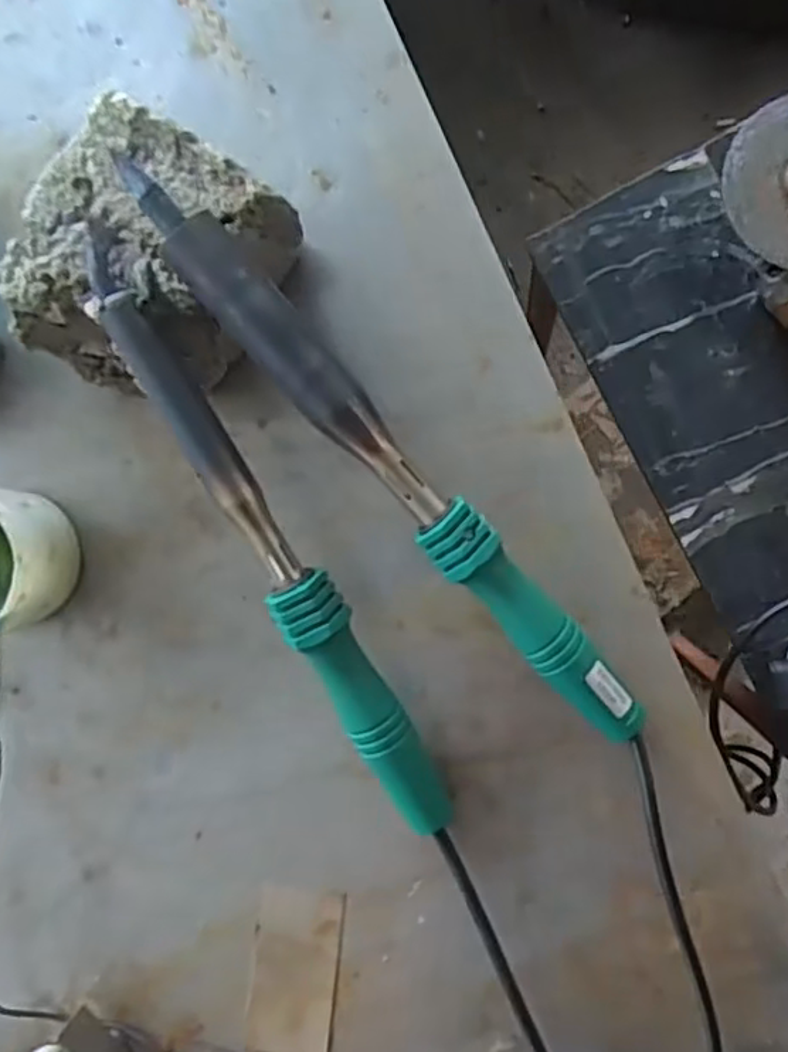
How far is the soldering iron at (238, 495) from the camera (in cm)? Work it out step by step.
Edge pixels: (87, 244), (441, 833)
Physical size parallel to the image plane ≈ 27.6 cm
Size in the image = √((441 − 87)² + (833 − 244)²) = 687 px
Focal length ≈ 830 px
Depth = focal length × physical size ÷ size in the image = 830 × 27.6 ÷ 687 = 33.3 cm
